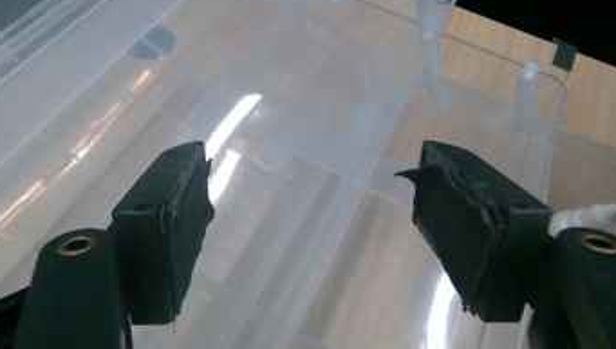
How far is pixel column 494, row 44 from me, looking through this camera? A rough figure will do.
0.46 m
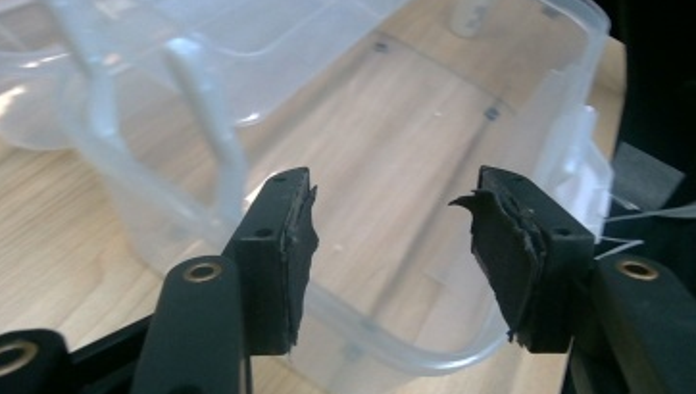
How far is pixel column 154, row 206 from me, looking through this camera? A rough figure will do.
0.15 m
